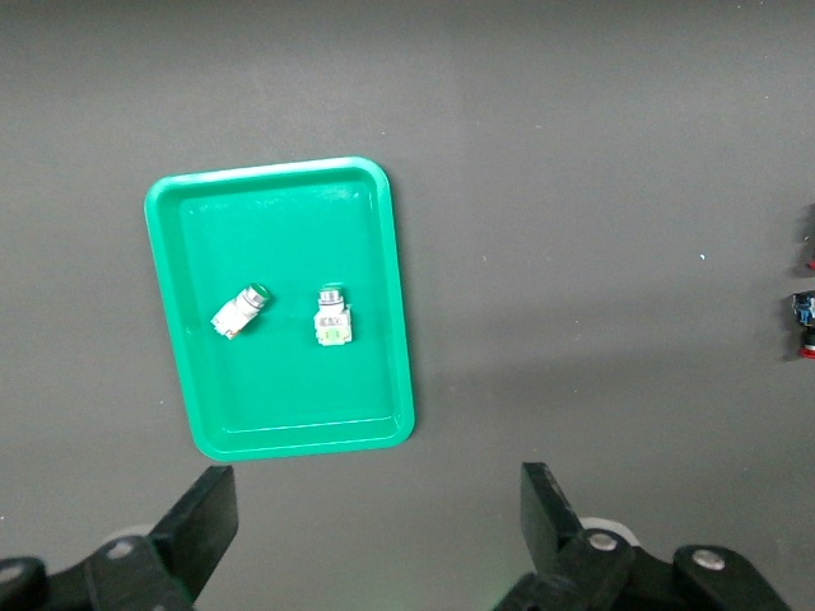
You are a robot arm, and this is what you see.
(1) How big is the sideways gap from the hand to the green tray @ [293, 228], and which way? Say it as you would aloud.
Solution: Five inches left
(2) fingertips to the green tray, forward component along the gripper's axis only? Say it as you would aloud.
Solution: Sixteen inches
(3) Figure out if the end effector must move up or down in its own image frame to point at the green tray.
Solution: Up
